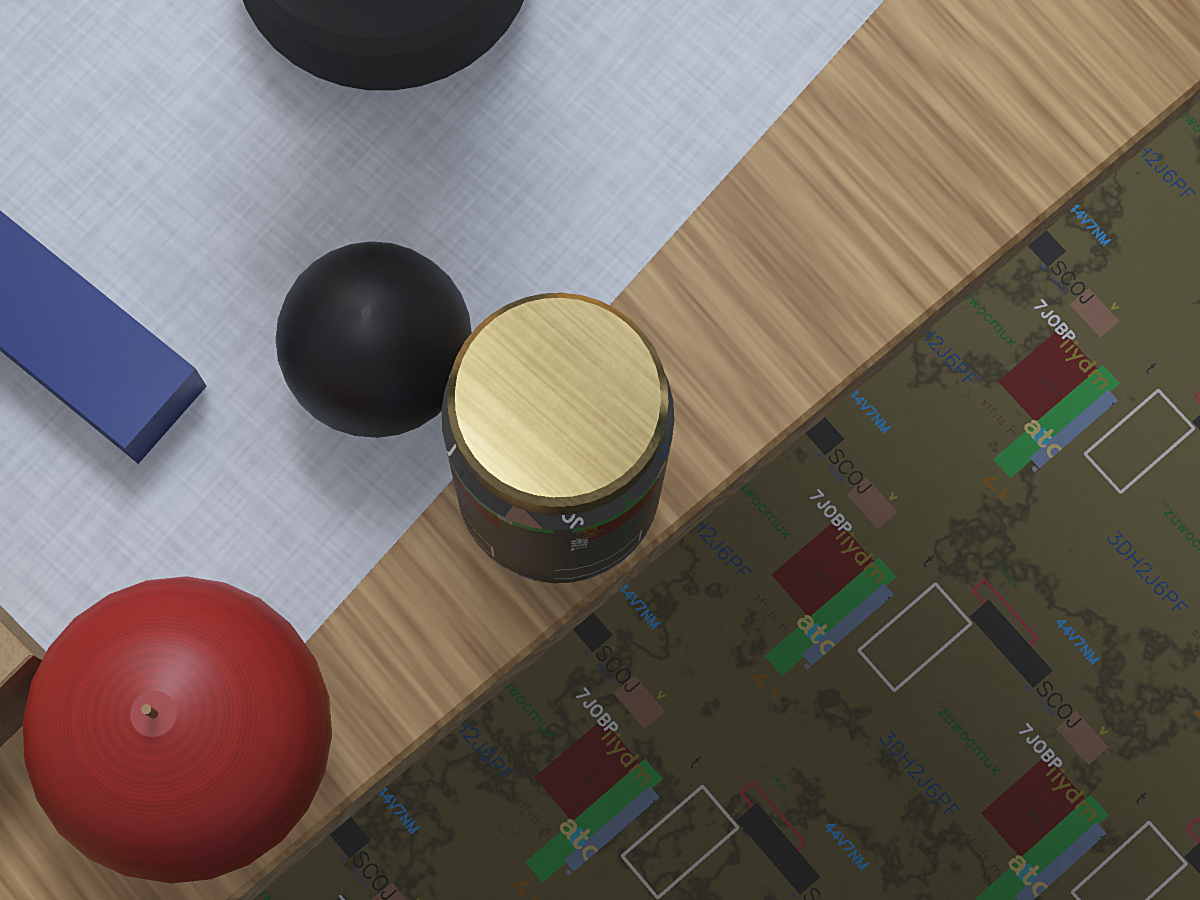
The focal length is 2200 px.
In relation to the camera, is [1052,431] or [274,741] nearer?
[274,741]

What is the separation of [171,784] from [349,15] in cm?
23.5

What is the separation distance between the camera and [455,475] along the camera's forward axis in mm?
576

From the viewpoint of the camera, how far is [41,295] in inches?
25.41

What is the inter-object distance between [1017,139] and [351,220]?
20.8 cm

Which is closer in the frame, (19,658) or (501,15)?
(19,658)

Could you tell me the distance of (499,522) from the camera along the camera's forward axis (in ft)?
1.888

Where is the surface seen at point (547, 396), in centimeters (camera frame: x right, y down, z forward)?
(-1.3, -1.3, 55.1)

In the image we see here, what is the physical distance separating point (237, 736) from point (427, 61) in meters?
0.219

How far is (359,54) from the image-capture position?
0.653m

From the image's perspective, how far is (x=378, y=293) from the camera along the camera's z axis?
2.003 ft

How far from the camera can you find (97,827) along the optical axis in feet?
1.867

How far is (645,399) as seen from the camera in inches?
21.71

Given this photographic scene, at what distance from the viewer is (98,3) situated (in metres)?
0.689

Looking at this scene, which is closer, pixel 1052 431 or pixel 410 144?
pixel 410 144

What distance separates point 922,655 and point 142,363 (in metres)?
0.950

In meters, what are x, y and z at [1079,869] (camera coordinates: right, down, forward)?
(0.322, 0.282, 1.476)

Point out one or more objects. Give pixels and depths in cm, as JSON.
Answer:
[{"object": "ball", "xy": [371, 338], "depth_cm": 60.8}]
